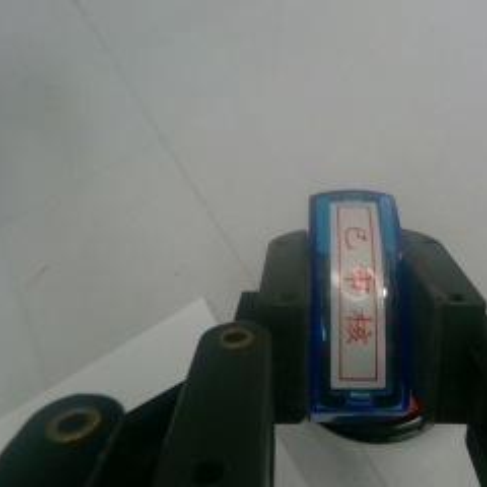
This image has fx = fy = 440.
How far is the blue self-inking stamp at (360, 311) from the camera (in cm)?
9.5
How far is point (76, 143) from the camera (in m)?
0.24
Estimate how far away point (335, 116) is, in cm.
23.2
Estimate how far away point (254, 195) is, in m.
0.21
